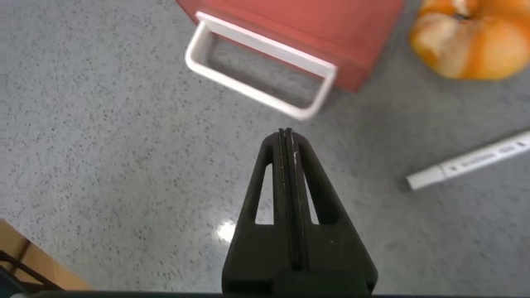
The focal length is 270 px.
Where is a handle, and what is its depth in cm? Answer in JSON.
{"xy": [212, 24], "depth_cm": 26.6}
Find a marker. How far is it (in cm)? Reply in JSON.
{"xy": [510, 147], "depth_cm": 24.3}
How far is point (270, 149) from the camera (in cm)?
11.8
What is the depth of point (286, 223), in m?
0.082
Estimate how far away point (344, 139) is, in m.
0.284
